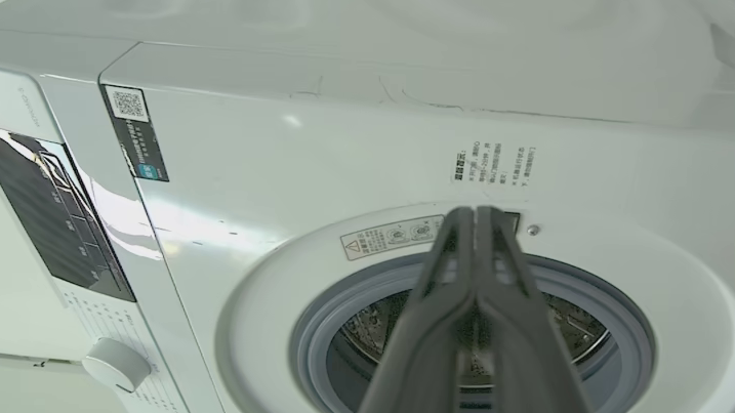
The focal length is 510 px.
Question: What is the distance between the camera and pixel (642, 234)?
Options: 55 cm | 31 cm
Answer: 31 cm

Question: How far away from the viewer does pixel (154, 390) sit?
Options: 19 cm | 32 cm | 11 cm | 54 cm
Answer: 54 cm

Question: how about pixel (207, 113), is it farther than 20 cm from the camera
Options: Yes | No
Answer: Yes

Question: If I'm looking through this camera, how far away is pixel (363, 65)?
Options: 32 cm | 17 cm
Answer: 32 cm

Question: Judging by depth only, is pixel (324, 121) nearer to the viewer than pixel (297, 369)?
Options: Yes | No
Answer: Yes

